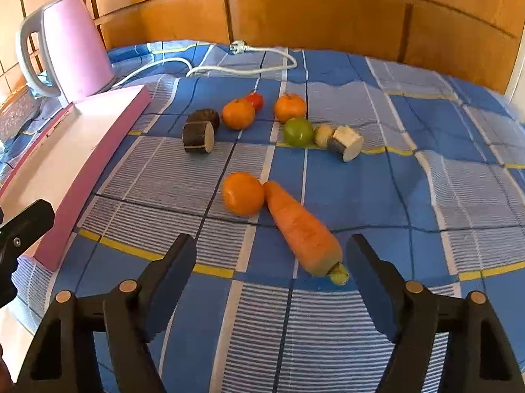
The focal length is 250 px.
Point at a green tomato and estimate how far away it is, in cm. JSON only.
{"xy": [298, 131], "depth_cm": 25.3}
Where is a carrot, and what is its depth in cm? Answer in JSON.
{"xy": [311, 242], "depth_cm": 15.3}
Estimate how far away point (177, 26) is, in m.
0.474
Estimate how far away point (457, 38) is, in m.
0.391
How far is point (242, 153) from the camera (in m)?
0.262
